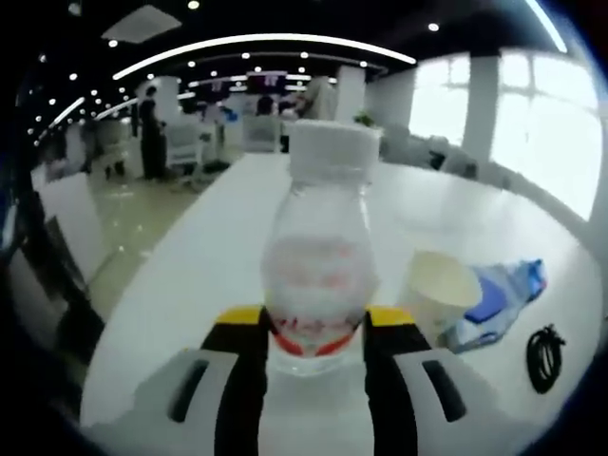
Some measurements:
As for the white paper cup at column 439, row 290 and the white table at column 214, row 256, the farther away is the white table.
As for the surface at column 390, row 106 and the surface at column 325, row 247, the farther away is the surface at column 390, row 106.
As for the surface at column 234, row 280 and the surface at column 303, row 264, the farther away is the surface at column 234, row 280.
As for the surface at column 418, row 107 and the surface at column 406, row 131, the farther away is the surface at column 418, row 107.
The camera sees the surface at column 226, row 95 at a depth of 251.3 centimeters.
distance from the white table at column 214, row 256 to the white paper cup at column 439, row 290 is roughly 26.1 centimeters
